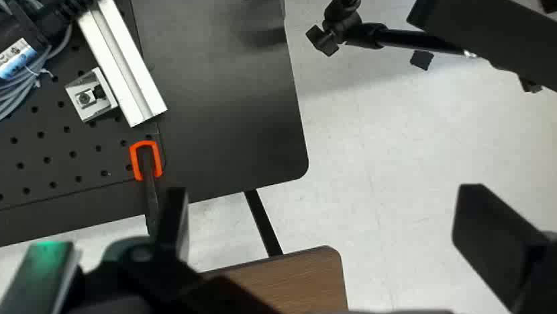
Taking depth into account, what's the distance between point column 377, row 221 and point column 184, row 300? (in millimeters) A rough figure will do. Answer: Looks like 1392 mm.
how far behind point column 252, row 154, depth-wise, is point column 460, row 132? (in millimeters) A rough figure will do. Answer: By about 955 mm.
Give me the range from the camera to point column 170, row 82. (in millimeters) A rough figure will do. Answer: Maybe 504 mm.
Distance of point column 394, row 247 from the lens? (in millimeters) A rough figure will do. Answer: That's 1458 mm.
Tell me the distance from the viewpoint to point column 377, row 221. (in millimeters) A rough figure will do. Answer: 1440 mm from the camera.
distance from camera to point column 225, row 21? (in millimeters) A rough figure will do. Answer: It's 517 mm away.
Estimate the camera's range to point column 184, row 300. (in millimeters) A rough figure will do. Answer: 90 mm, roughly.
